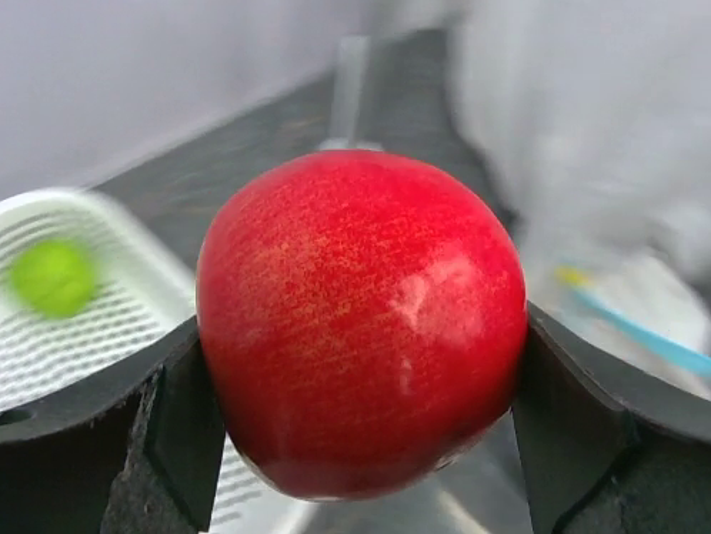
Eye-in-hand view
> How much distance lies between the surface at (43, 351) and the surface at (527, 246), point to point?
About 17.5 inches
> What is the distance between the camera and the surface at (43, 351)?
About 19.7 inches
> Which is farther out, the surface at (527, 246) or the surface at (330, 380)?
The surface at (527, 246)
